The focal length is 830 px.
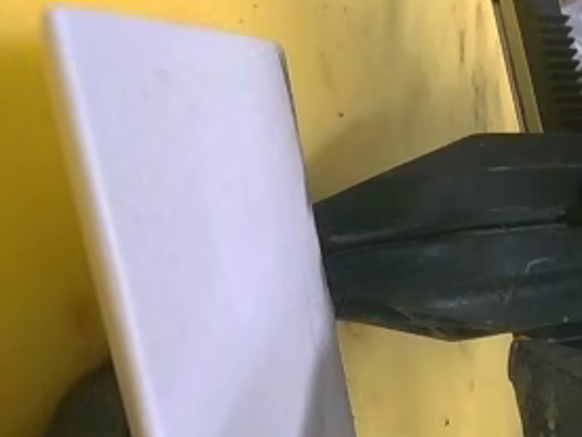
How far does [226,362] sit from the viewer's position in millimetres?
65

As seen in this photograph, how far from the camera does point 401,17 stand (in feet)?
0.673

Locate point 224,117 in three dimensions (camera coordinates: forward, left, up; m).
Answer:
(0.076, 0.006, 0.009)

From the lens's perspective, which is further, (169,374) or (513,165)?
(513,165)

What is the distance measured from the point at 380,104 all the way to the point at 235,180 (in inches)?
4.34

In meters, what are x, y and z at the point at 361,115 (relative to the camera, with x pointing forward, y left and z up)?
(0.170, -0.014, 0.020)

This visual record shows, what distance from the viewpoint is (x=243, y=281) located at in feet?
0.237

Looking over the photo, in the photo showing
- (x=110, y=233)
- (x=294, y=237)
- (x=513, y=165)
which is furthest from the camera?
(x=513, y=165)

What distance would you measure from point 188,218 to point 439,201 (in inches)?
2.42

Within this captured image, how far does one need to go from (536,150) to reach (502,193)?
12 mm

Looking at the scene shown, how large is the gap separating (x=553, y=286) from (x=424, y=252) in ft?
0.078

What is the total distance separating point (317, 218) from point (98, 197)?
62mm

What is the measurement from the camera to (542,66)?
0.178 meters

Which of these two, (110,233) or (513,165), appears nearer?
(110,233)

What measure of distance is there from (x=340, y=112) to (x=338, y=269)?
55 mm

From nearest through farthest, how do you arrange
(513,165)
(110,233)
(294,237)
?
(110,233) < (294,237) < (513,165)

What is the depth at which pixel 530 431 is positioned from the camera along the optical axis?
0.307ft

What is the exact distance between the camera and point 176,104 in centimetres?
6.5

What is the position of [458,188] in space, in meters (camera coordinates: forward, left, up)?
(0.119, -0.024, 0.004)

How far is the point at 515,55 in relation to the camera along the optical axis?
0.602 ft

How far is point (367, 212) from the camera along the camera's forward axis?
0.372 ft

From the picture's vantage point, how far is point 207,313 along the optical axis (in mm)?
63
